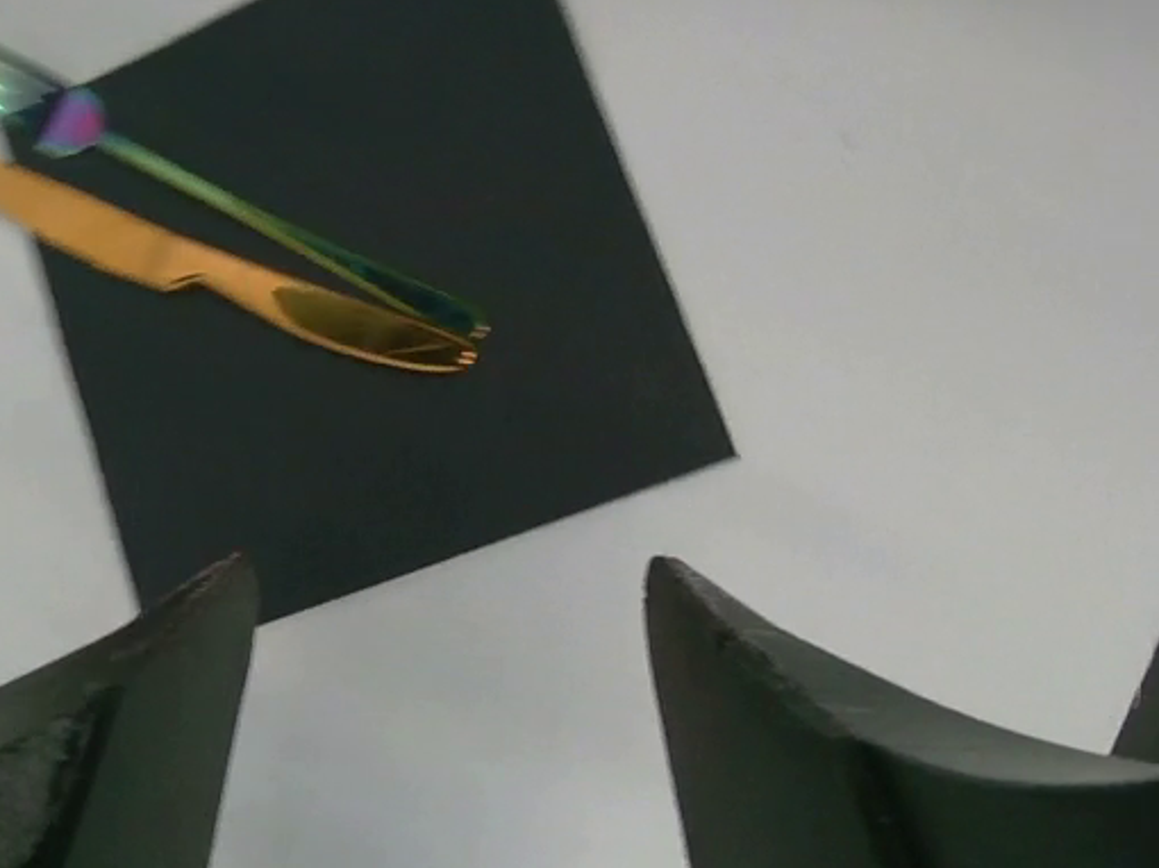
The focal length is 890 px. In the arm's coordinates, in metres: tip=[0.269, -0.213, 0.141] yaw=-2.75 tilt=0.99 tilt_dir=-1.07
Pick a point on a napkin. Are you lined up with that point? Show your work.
Napkin: pixel (430, 162)
Spot straight below the gripper: (521, 575)
Gap right in the image ~ -0.027 m
Gap up in the image ~ 0.137 m
Image right, in the arm's axes = (cos(yaw), sin(yaw)) = (cos(-2.75), sin(-2.75)) = (-0.924, -0.382)
Image up, in the arm's axes = (-sin(yaw), cos(yaw)) = (0.382, -0.924)
Move = gap right * image right + gap up * image up = -0.027 * (-0.924, -0.382) + 0.137 * (0.382, -0.924) = (0.077, -0.116) m
Goal = tip + move = (0.269, -0.213) + (0.077, -0.116) = (0.346, -0.329) m
Length of the move = sqrt(0.077**2 + (-0.116)**2) = 0.139 m
Lined up (within 0.02 m)? 0.139 >= 0.02, so no
